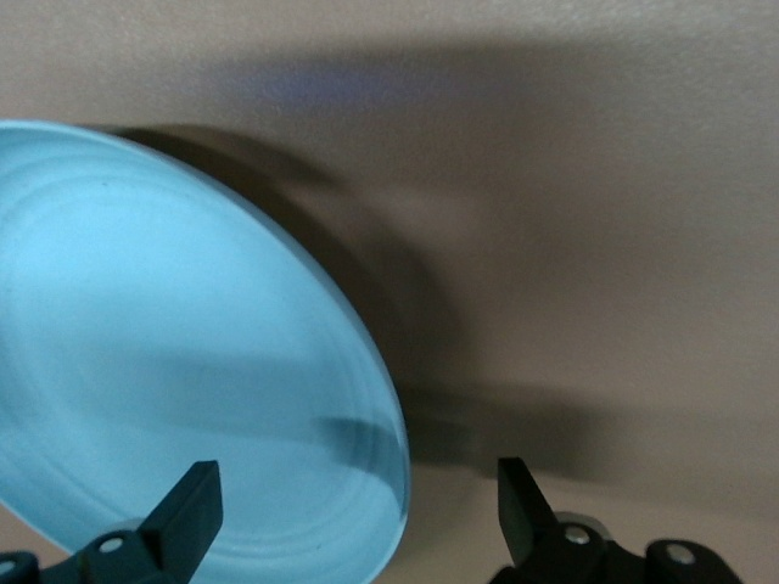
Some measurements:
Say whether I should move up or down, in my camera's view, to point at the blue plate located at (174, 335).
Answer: Up
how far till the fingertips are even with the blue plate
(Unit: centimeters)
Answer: ~1.0 cm
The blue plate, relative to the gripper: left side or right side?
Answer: Left
